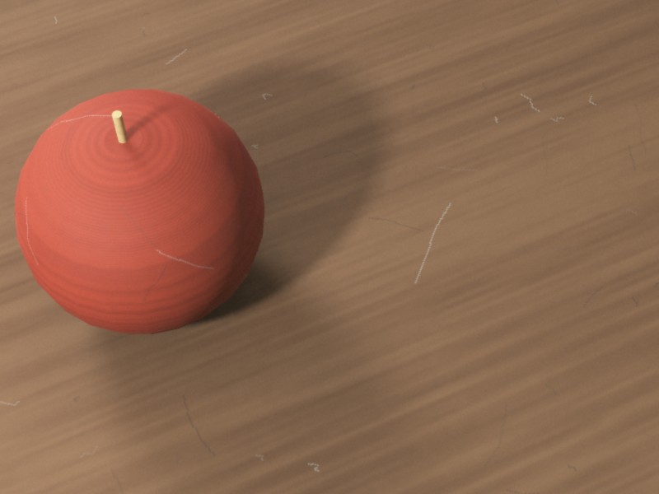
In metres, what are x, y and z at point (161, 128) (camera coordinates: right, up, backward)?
(-0.044, 0.032, -0.341)

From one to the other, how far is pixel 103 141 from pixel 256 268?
7.3 cm

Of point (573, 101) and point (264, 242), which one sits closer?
point (264, 242)

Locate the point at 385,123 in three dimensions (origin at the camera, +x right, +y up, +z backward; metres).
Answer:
(0.019, 0.040, -0.422)

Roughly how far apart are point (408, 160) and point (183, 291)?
104 millimetres

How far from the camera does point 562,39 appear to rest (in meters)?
0.44

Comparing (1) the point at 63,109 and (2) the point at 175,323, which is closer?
(2) the point at 175,323

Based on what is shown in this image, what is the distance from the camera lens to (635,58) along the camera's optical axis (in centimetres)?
43.5

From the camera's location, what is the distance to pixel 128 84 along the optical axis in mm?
435

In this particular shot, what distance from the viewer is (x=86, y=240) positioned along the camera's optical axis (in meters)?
0.33

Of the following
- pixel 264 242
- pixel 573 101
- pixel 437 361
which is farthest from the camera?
pixel 573 101

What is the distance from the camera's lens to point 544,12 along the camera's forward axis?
44.8 cm

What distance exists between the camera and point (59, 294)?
1.139 feet

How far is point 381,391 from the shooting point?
0.37 meters

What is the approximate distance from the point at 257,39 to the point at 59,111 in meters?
0.07

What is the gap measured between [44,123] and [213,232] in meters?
0.11

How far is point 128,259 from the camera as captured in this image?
0.33m

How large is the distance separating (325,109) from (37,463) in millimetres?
150

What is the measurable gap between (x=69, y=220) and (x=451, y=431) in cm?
11.9

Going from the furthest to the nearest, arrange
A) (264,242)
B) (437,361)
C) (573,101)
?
(573,101) → (264,242) → (437,361)

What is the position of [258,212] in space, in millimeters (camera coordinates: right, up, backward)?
(-20, 9, -355)

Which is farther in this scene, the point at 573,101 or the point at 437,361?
the point at 573,101

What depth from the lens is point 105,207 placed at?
331mm
